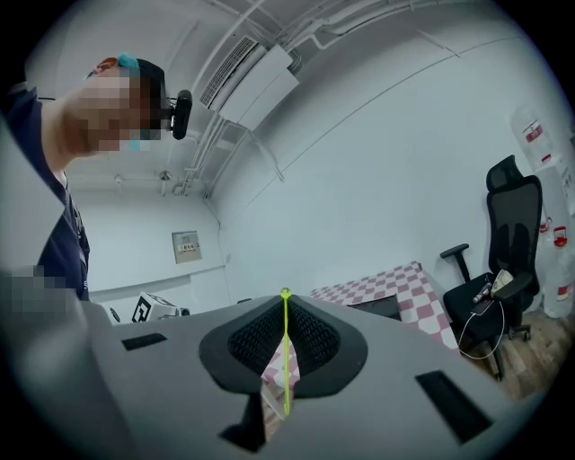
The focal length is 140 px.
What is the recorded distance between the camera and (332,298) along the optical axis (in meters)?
0.921

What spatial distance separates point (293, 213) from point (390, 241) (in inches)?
38.34

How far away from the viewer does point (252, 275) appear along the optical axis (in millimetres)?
1992

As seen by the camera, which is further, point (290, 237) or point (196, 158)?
point (196, 158)

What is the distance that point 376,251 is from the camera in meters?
0.989

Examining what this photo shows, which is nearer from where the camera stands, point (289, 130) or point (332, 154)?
point (332, 154)

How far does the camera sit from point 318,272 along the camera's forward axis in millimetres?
1326

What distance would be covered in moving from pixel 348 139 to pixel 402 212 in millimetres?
796

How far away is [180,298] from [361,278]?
2.510 metres

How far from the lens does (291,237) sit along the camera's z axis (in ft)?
4.961

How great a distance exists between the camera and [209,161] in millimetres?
2086

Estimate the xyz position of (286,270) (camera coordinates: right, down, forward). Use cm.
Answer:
(-1.5, 52.6, 158.7)

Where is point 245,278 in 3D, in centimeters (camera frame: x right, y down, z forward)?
(-69.3, 86.1, 212.3)

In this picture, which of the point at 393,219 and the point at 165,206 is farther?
the point at 165,206

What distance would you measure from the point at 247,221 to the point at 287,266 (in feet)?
3.011

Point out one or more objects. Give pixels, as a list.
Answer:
- stick (286, 359)

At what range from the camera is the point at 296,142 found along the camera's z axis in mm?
1408

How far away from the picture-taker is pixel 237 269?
226.2cm
